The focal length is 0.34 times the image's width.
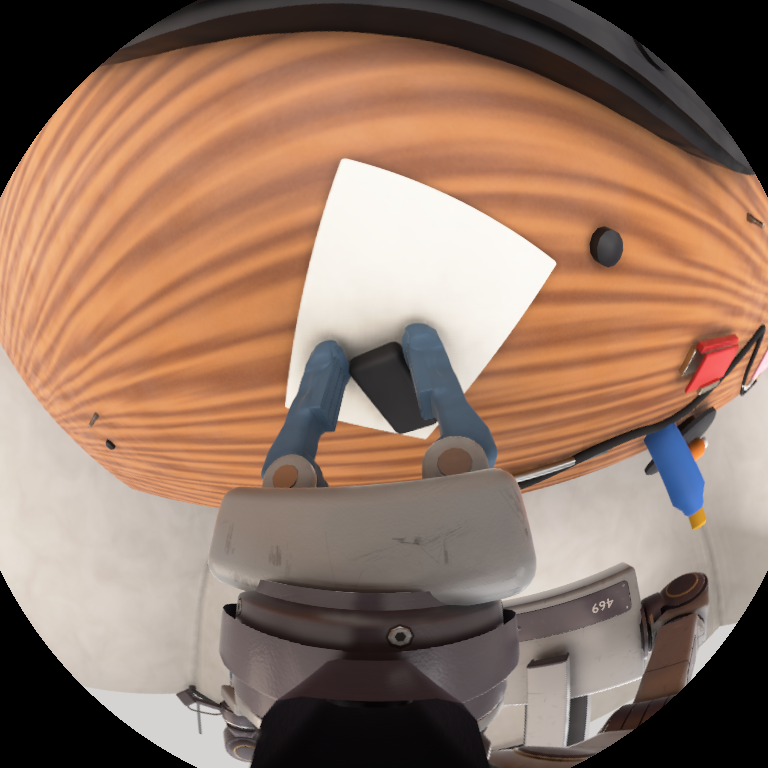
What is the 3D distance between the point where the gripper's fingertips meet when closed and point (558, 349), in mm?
107

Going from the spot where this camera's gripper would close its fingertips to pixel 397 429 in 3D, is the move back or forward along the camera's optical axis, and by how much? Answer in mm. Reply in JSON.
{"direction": "forward", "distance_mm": 28}

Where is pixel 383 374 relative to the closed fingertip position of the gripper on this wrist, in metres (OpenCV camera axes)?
(0.004, 0.011, -0.002)

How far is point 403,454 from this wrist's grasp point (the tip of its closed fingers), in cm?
10.6

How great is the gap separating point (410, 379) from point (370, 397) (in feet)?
0.076

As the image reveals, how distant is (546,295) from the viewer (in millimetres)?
104

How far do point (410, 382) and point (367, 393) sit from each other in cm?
2.2

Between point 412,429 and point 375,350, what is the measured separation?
5.7 cm

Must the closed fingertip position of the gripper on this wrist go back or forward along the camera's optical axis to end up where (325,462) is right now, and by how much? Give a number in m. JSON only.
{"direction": "forward", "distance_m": 0.087}

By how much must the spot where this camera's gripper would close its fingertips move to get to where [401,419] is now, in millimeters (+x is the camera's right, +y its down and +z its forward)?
(14, 35, 21)

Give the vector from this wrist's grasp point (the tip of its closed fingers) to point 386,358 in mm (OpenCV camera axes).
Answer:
(5, 4, -8)

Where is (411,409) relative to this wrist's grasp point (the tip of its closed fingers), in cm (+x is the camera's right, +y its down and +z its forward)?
(1.9, 2.9, 1.5)

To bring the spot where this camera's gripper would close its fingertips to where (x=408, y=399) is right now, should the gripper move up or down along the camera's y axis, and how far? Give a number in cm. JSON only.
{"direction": "down", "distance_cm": 2.3}

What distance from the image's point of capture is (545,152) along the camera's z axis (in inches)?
2.25

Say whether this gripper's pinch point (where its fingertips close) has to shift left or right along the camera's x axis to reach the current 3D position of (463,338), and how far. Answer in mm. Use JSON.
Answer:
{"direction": "right", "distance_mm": 43}

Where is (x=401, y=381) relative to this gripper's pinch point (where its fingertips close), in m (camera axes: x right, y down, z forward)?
(0.013, 0.014, 0.001)

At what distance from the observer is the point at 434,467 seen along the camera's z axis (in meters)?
0.064

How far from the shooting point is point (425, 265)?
95 mm

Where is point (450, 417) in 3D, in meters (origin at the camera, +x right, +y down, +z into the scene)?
(0.020, 0.010, 0.077)

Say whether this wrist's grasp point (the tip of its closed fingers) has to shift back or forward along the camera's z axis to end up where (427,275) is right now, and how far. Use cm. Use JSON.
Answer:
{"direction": "back", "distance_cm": 2.4}
